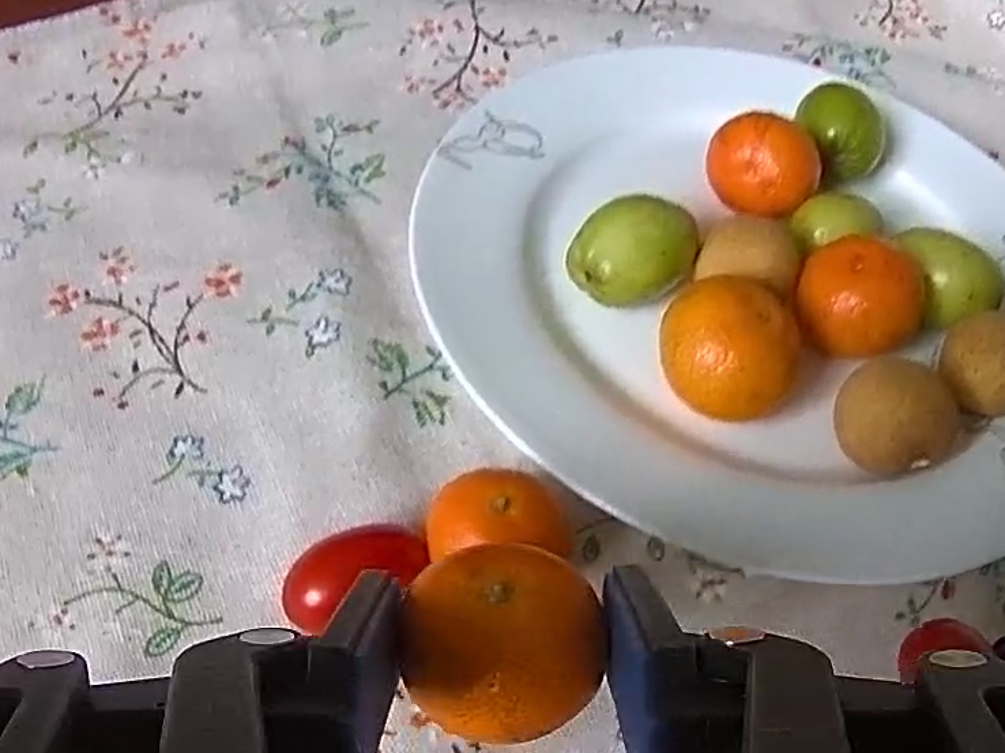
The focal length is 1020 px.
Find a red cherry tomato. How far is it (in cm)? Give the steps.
Location: (307, 584)
Edges: (282, 608), (416, 533)
Size in pixels = √((416 - 282)² + (608 - 533)²) = 154 px
Actual size ≈ 3.1 cm
Depth = focal length · actual size / size in pixels = 1020 · 3.1 / 154 = 20.5 cm
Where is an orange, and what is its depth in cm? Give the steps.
Location: (504, 633)
Edges: (502, 545), (502, 742)
Size in pixels = 742 - 545 = 197 px
Actual size ≈ 2.9 cm
Depth = focal length · actual size / size in pixels = 1020 · 2.9 / 197 = 15.0 cm
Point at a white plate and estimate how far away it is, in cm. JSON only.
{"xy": [768, 499], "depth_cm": 22.2}
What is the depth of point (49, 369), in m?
0.243
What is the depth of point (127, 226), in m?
0.280
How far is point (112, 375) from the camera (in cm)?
24.4
